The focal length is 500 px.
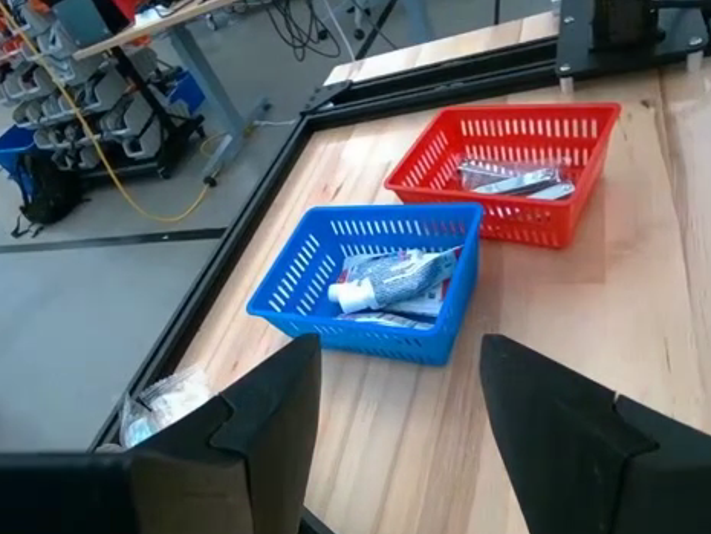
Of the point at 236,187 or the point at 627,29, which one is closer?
the point at 627,29

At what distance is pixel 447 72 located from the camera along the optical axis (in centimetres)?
59.4

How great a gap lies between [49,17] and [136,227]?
1075 mm

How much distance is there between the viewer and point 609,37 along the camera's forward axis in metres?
0.472

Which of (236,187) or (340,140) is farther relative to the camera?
(236,187)

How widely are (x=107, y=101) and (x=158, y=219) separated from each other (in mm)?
715

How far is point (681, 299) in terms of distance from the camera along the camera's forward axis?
29.9 cm

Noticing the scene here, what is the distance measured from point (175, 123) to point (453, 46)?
280.6 centimetres

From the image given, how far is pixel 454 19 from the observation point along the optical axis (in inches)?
108.22

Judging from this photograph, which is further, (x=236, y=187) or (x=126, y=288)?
(x=236, y=187)

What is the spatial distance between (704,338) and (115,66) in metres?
3.124

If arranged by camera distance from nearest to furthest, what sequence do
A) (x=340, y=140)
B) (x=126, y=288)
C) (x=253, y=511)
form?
(x=253, y=511)
(x=340, y=140)
(x=126, y=288)

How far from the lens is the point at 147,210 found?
279.8cm

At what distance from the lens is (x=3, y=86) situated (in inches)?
112.18

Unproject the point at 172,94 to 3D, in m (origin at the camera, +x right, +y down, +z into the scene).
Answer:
(-1.157, -1.088, 3.130)

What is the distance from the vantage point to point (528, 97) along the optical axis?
20.26 inches

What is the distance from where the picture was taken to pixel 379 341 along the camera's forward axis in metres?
0.333

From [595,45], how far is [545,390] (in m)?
0.512

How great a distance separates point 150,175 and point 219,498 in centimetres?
336.2

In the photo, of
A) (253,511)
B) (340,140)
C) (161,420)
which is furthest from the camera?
(340,140)

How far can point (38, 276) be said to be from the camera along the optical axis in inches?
108.44

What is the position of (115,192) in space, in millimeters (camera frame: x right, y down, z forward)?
(-1536, -478, 3170)

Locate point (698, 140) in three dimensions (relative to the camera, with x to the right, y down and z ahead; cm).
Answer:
(26.8, -9.9, 38.4)
